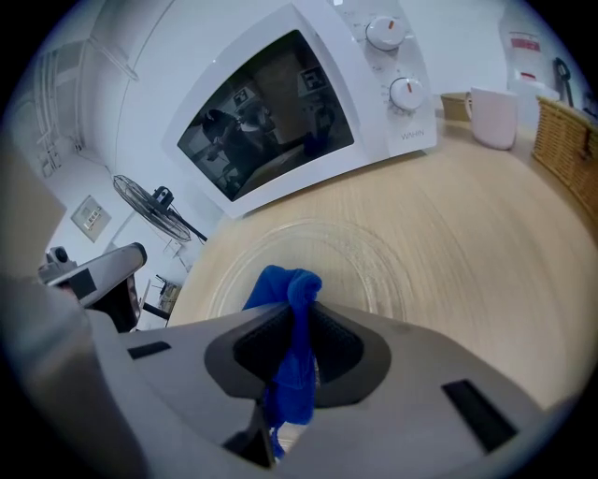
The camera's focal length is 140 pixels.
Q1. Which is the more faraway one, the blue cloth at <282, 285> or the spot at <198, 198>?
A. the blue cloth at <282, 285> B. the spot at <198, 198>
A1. B

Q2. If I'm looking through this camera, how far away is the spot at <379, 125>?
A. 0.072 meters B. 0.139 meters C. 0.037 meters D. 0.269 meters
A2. B

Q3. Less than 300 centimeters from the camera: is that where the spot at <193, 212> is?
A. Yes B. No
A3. A

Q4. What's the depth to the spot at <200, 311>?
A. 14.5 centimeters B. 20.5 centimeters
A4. B

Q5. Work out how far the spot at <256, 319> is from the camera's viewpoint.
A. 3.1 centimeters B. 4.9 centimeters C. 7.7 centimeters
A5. C

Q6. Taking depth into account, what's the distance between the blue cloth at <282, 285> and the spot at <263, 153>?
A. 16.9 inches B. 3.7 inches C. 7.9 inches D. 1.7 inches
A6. C

